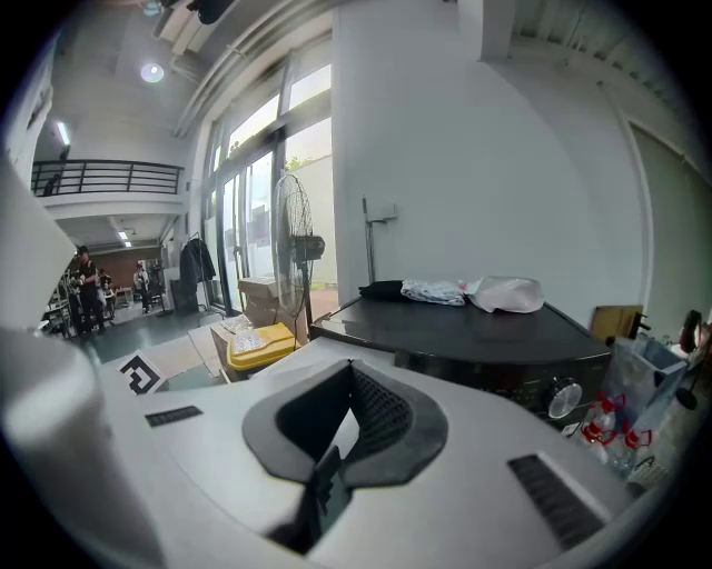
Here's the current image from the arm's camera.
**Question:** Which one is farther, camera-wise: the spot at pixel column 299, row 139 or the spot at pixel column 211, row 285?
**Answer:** The spot at pixel column 211, row 285, I'd say.

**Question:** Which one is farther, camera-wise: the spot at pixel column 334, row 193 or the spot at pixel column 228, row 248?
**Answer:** The spot at pixel column 228, row 248, I'd say.

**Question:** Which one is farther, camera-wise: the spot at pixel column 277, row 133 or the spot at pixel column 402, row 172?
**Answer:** The spot at pixel column 277, row 133, I'd say.

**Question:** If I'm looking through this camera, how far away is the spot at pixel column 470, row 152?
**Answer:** It's 0.68 meters away.

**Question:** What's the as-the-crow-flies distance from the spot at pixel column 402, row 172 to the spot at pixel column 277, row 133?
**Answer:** About 1.85 meters apart.

